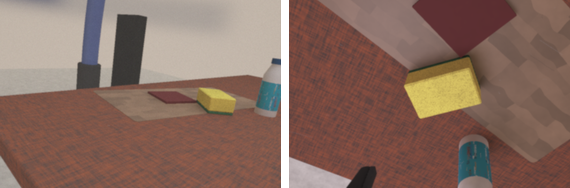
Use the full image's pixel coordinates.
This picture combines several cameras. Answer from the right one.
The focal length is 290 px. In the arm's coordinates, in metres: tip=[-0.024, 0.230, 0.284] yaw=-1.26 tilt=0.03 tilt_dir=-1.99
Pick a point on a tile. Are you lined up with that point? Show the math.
Tile: at (464, 7)
Going straight down, the gripper lands at: (469, 2)
Error right in the picture ≈ -0.005 m
Error up in the picture ≈ -0.007 m
Picture right, in the arm's axes = (cos(yaw), sin(yaw)) = (cos(-1.26), sin(-1.26)) = (0.306, -0.952)
Picture up, in the arm's axes = (-sin(yaw), cos(yaw)) = (0.952, 0.306)
Move = error right × picture right + error up × picture up = -0.005 × (0.306, -0.952) + (-0.007) × (0.952, 0.306) = (-0.008, 0.003) m
New position = tip + move = (-0.024, 0.230) + (-0.008, 0.003) = (-0.032, 0.233) m
Distance to move = √((-0.008)² + 0.003²) = 0.009 m
Lined up (within 0.02 m)? 0.009 < 0.02, so yes
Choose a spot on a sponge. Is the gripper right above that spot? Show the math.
Sponge: at (443, 87)
Going straight down, the gripper lands at: (469, 2)
Error right in the picture ≈ -0.035 m
Error up in the picture ≈ -0.101 m
Picture right, in the arm's axes = (cos(yaw), sin(yaw)) = (cos(-1.26), sin(-1.26)) = (0.306, -0.952)
Picture up, in the arm's axes = (-sin(yaw), cos(yaw)) = (0.952, 0.306)
Move = error right × picture right + error up × picture up = -0.035 × (0.306, -0.952) + (-0.101) × (0.952, 0.306) = (-0.107, 0.002) m
New position = tip + move = (-0.024, 0.230) + (-0.107, 0.002) = (-0.131, 0.232) m
Distance to move = √((-0.107)² + 0.002²) = 0.107 m
Lined up (within 0.02 m)? 0.107 ≥ 0.02, so no
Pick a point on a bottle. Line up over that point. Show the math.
Bottle: at (474, 162)
Going straight down, the gripper lands at: (469, 2)
Error right in the picture ≈ 0.003 m
Error up in the picture ≈ -0.219 m
Picture right, in the arm's axes = (cos(yaw), sin(yaw)) = (cos(-1.26), sin(-1.26)) = (0.306, -0.952)
Picture up, in the arm's axes = (-sin(yaw), cos(yaw)) = (0.952, 0.306)
Move = error right × picture right + error up × picture up = 0.003 × (0.306, -0.952) + (-0.219) × (0.952, 0.306) = (-0.208, -0.070) m
New position = tip + move = (-0.024, 0.230) + (-0.208, -0.070) = (-0.232, 0.160) m
Distance to move = √((-0.208)² + (-0.070)²) = 0.219 m
Already lined up (within 0.02 m)? 0.219 ≥ 0.02, so no
